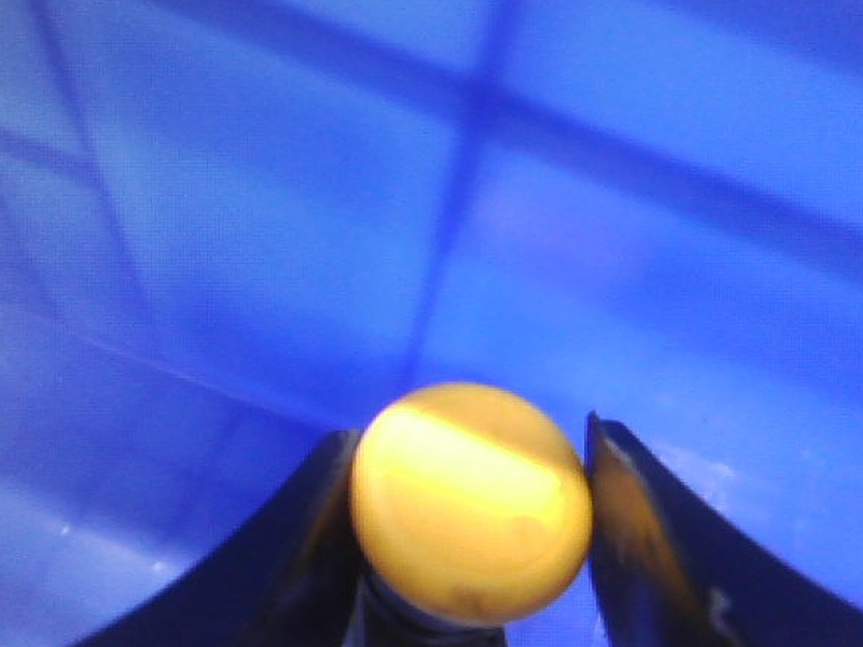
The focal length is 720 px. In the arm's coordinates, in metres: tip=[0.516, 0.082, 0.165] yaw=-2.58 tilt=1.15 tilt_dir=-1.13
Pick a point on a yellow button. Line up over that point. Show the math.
Yellow button: at (472, 507)
Where the gripper would land: (478, 483)
Gap right in the picture ≈ -0.006 m
Gap up in the picture ≈ -0.015 m
Picture right, in the arm's axes = (cos(yaw), sin(yaw)) = (cos(-2.58), sin(-2.58)) = (-0.846, -0.533)
Picture up, in the arm's axes = (-sin(yaw), cos(yaw)) = (0.533, -0.846)
Move = gap right * picture right + gap up * picture up = -0.006 * (-0.846, -0.533) + (-0.015) * (0.533, -0.846) = (-0.003, 0.016) m
Goal = tip + move = (0.516, 0.082) + (-0.003, 0.016) = (0.513, 0.098) m
Distance to move = sqrt((-0.003)^2 + 0.016^2) = 0.016 m
Lined up to begin with (within 0.02 m)? 0.016 < 0.02, so yes
